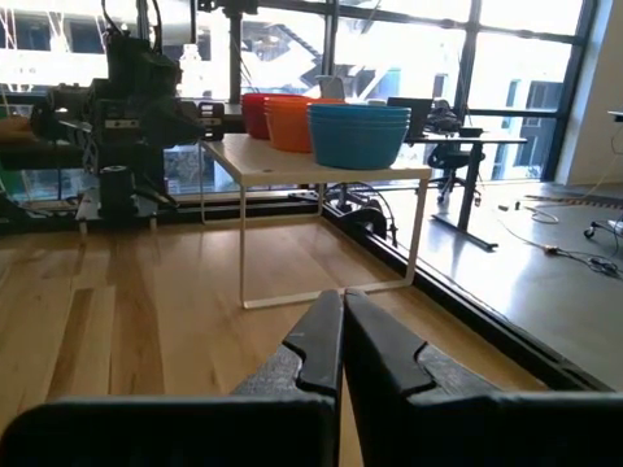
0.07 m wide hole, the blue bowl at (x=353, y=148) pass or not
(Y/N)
Y
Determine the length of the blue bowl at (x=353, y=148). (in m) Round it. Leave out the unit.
0.10
